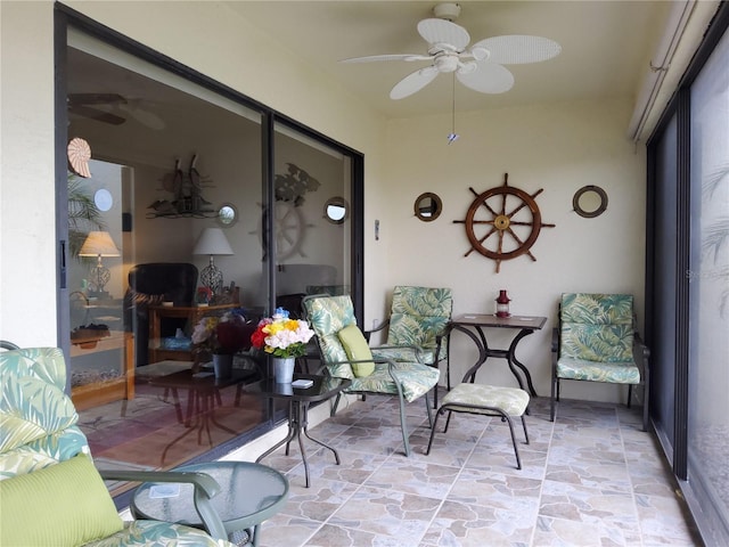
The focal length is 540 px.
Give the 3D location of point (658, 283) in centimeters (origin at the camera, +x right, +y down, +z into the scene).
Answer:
(227, 7, 417)

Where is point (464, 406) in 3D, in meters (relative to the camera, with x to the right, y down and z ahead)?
(0.60, 0.80, 3.24)

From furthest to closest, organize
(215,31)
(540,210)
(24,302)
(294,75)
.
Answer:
(540,210)
(294,75)
(215,31)
(24,302)

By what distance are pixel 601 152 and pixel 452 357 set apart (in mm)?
2251

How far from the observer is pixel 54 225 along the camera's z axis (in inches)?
80.3

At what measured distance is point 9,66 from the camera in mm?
1883

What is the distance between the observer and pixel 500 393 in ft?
11.1

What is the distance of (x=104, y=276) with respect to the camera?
91.9 inches

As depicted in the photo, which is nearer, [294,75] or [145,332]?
[145,332]

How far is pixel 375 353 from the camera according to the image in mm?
4453

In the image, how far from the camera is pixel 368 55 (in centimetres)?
367

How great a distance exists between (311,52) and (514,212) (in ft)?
7.59

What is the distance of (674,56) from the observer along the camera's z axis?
252cm

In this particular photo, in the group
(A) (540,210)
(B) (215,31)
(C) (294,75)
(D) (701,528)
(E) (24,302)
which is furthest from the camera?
(A) (540,210)

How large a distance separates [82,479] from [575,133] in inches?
177

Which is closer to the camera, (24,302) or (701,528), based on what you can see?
(24,302)

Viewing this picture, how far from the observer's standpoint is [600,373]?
3.97 meters

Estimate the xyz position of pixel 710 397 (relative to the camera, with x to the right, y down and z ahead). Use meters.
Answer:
(1.57, 0.56, 2.46)

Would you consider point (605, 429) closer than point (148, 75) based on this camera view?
No

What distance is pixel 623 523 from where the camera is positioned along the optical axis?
2.48 meters

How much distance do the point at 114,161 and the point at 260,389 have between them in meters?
1.40

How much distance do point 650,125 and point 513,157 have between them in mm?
1210

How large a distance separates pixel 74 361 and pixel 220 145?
145 centimetres
